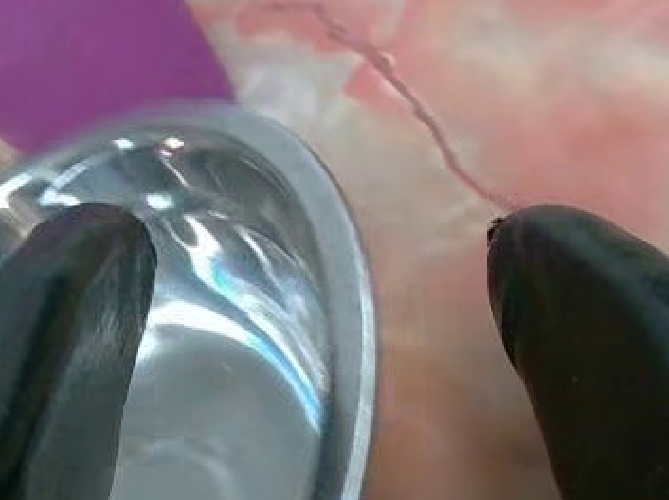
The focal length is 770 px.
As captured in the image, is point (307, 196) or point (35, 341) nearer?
point (35, 341)

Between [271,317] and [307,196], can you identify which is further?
[271,317]

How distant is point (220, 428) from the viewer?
6.02 inches

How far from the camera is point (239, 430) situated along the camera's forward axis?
0.492 feet

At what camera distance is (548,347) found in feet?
0.303

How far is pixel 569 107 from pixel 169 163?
82mm

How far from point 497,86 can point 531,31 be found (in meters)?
0.017

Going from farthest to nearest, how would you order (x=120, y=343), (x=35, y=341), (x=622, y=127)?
(x=622, y=127)
(x=120, y=343)
(x=35, y=341)

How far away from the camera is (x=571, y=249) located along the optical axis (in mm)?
85

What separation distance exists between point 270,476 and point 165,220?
0.188 feet

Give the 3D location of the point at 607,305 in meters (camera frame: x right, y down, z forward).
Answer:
(0.026, 0.005, 0.075)

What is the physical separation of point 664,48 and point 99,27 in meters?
0.127

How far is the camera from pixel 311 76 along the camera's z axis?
0.724ft

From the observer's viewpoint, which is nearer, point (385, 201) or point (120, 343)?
point (120, 343)

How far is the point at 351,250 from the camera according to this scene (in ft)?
0.350

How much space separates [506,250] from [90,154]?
0.308 ft

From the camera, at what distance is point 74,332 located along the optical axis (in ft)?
0.223

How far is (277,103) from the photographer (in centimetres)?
22.2

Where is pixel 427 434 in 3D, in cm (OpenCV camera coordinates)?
(1.5, 3.1, 12.9)

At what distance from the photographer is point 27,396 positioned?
0.194ft

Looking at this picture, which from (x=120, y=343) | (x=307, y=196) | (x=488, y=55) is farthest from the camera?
(x=488, y=55)

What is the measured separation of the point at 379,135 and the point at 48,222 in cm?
10.9

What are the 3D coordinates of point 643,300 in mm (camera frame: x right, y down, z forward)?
(28, 5, 71)
